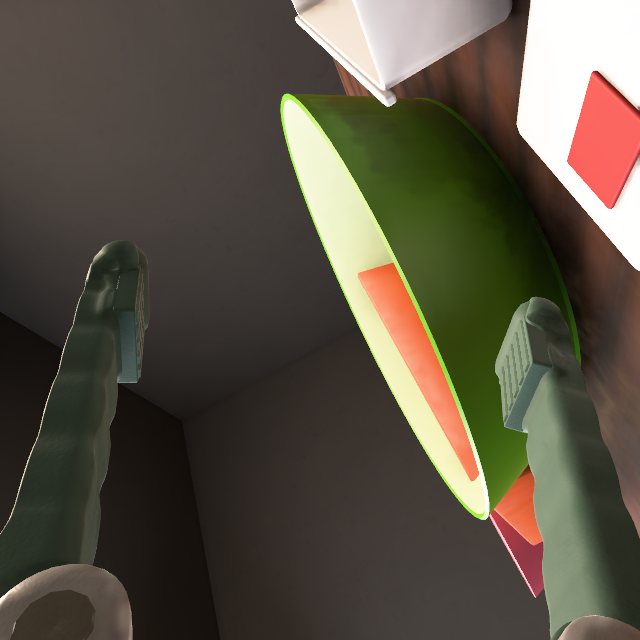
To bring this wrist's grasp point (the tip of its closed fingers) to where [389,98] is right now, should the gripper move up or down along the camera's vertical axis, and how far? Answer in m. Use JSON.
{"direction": "up", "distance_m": 0.118}

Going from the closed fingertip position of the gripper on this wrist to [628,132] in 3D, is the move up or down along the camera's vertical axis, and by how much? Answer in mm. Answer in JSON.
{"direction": "up", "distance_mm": 71}

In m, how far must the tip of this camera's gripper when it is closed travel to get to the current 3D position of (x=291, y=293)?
3.060

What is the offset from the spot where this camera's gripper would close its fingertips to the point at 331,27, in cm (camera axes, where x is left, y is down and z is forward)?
(-0.5, -21.0, 18.6)

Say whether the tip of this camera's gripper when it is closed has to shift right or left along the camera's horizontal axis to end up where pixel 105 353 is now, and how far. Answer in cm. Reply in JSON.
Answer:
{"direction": "left", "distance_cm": 5.5}

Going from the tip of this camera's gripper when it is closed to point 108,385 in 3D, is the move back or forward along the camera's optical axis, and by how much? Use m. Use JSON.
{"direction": "back", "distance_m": 0.058}

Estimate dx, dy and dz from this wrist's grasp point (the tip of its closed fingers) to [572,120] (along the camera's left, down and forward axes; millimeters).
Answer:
(-116, -91, 58)

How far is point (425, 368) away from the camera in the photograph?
650mm

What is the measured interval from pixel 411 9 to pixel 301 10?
0.648 feet

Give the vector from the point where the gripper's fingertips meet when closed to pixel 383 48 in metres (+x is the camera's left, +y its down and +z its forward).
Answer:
(-0.029, -0.137, 0.081)

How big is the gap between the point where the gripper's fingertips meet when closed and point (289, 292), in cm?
304.8

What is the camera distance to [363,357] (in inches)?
139.96

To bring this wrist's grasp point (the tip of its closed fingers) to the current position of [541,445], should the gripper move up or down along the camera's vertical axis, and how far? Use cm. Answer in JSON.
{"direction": "down", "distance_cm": 3.6}

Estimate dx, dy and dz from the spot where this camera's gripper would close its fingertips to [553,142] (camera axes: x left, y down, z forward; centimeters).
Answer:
(-11.9, -9.0, 8.5)

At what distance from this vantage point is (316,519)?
307.9cm

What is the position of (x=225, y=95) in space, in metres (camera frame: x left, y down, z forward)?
(0.414, -0.982, 2.173)

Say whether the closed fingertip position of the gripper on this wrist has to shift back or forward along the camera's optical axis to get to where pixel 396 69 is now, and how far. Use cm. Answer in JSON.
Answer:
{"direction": "forward", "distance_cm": 9.0}

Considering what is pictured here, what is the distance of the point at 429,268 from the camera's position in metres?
0.330
